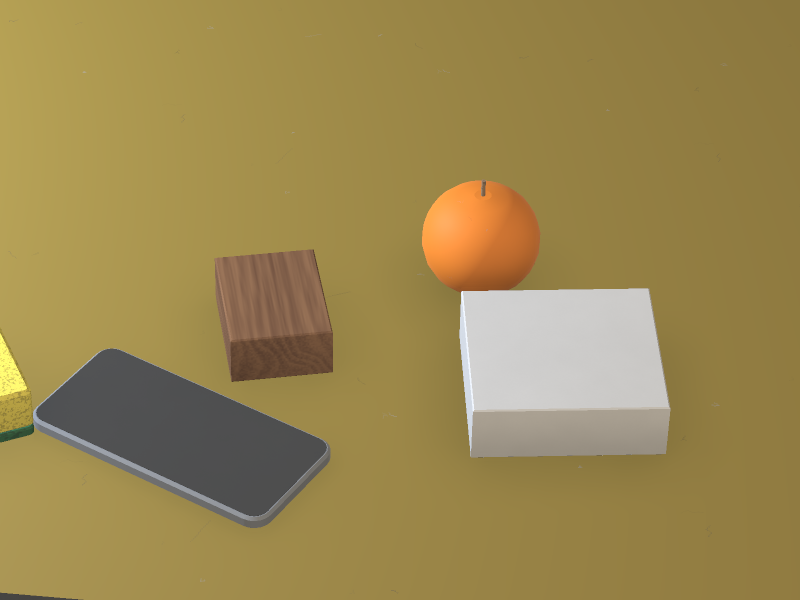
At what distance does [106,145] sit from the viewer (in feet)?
5.801

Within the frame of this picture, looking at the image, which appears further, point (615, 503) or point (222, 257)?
point (222, 257)

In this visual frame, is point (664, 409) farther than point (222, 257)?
No

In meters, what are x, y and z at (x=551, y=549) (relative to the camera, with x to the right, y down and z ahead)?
(0.079, 0.130, 1.501)

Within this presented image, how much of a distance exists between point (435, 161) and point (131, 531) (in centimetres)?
36.5

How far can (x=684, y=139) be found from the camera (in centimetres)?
178.3

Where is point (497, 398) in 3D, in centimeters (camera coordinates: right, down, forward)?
(5.2, 5.3, 154.1)

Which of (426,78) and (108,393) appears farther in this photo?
(426,78)

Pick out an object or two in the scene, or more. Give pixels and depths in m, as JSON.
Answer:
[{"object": "block", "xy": [273, 315], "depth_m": 1.597}, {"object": "phone", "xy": [183, 437], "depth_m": 1.551}]

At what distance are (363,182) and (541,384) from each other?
9.68 inches

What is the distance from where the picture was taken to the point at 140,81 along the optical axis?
5.975 ft

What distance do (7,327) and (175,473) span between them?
6.48 inches

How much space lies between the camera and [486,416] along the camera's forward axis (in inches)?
60.45

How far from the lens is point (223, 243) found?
1.695 meters

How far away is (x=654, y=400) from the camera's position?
1.542 metres

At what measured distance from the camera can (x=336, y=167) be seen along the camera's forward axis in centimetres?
175.5

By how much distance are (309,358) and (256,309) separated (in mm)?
40

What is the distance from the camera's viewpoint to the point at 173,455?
1.540 m
